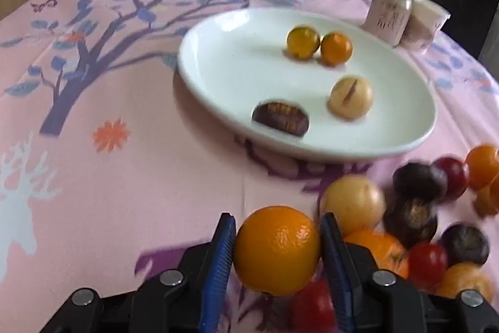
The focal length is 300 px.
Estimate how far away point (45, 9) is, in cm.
35.0
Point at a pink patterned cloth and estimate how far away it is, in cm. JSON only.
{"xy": [64, 163], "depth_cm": 18.0}
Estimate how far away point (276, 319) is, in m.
0.144
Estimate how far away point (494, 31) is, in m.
1.242
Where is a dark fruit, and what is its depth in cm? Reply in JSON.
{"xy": [419, 180], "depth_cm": 19.0}
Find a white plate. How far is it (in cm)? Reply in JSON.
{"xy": [233, 64], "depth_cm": 29.3}
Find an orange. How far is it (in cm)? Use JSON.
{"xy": [276, 254], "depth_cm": 10.1}
